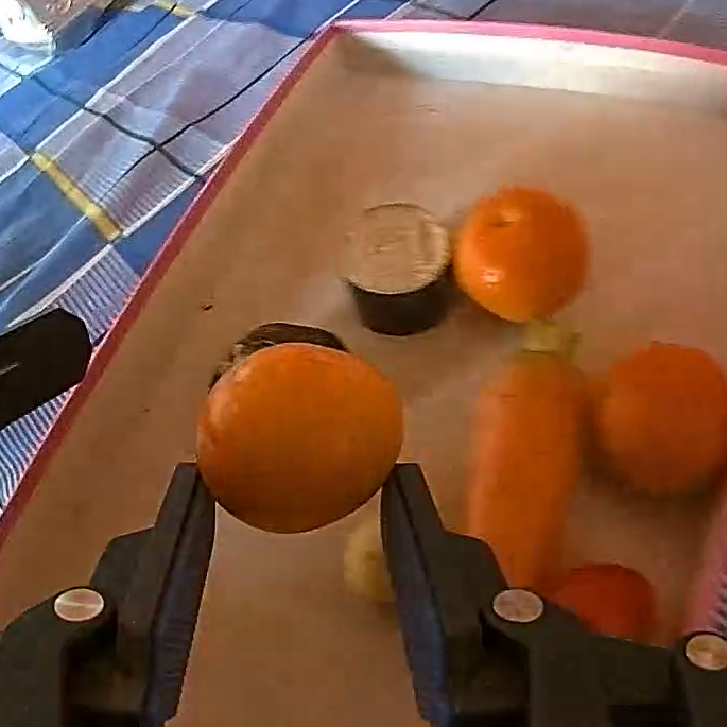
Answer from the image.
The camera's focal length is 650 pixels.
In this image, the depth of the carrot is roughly 147 mm.
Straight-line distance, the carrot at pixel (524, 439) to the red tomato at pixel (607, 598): 43 mm.
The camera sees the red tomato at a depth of 122 mm.
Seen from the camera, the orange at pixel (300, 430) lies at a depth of 106 mm.
